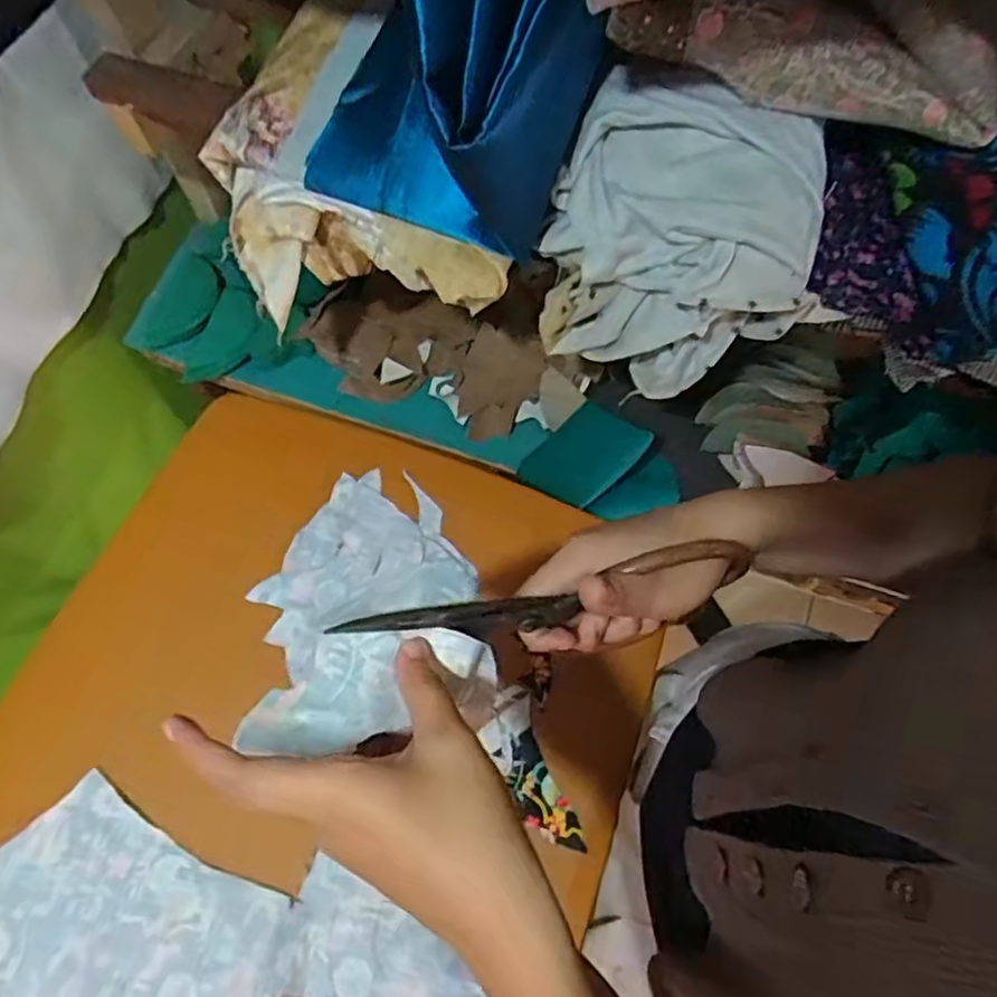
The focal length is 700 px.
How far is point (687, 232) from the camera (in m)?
0.457
